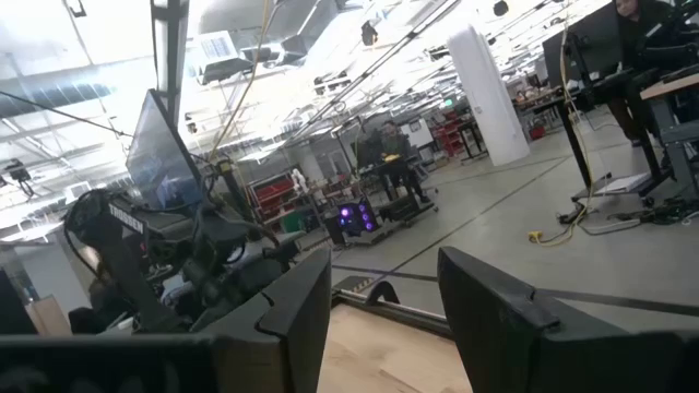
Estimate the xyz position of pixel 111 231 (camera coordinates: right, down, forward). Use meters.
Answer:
(-0.443, 0.063, 0.652)

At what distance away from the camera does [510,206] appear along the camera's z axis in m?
3.906

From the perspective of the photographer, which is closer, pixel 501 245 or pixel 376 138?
pixel 501 245

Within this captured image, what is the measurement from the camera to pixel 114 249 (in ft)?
2.132

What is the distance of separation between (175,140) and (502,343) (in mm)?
1037

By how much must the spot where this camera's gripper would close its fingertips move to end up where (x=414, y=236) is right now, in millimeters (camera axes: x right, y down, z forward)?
(755, 439, 4136)

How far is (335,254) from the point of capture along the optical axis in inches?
195.32

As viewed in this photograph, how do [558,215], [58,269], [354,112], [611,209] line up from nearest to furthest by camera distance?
[611,209]
[558,215]
[58,269]
[354,112]

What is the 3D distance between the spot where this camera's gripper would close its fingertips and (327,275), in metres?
0.022

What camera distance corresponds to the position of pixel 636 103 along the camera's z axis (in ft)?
8.325

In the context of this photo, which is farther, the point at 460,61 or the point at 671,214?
the point at 460,61

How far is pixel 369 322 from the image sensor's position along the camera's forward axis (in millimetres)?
674

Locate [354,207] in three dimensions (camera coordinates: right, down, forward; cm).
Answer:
(5.2, 13.3, 479.3)

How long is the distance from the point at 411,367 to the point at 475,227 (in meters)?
3.441

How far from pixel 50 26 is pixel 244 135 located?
8.690 ft

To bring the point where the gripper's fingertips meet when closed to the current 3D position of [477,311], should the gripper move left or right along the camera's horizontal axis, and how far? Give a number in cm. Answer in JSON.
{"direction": "right", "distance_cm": 1.8}

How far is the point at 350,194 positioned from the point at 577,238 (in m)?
3.246

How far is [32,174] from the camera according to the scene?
4022 mm

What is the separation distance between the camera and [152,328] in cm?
65.3

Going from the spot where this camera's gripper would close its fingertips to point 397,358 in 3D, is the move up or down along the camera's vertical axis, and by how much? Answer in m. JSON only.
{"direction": "down", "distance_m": 0.219}

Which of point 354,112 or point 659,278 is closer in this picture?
point 659,278

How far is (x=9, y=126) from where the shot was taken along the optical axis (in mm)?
3455

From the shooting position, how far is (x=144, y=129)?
110.3 centimetres

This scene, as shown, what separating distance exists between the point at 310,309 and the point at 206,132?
5206 millimetres

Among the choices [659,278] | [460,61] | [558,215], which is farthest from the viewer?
[460,61]

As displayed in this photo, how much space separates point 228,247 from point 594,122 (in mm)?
5168

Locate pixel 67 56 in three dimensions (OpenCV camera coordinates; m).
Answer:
(-2.442, -1.223, 3.019)
